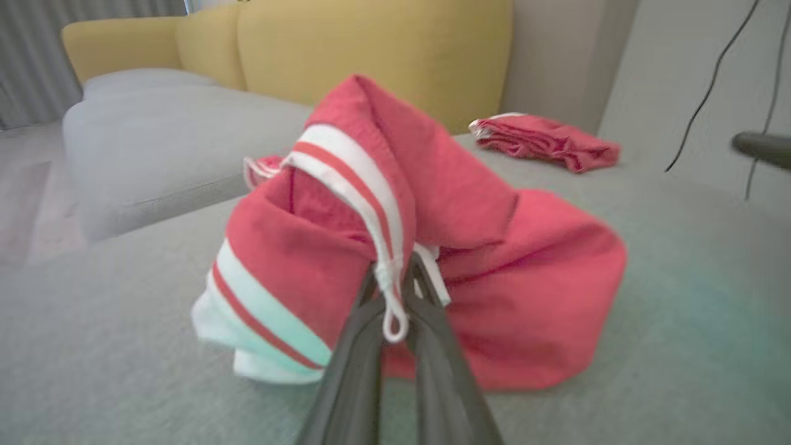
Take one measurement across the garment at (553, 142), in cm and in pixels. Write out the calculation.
True span ≈ 20.3 cm
Endpoints: (472, 122), (617, 159)
Apparent span = √((617 − 472)² + (159 − 122)²) = 150 px
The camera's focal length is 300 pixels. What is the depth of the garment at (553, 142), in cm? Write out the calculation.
Depth = focal length × true span ÷ apparent span = 300 × 20.3 ÷ 150 = 40.6 cm
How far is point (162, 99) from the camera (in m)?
0.84
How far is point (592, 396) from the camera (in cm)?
13.8
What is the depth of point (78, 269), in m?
0.21
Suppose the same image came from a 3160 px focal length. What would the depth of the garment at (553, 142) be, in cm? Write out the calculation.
Depth = focal length × true span ÷ apparent span = 3160 × 20.3 ÷ 150 = 427.7 cm
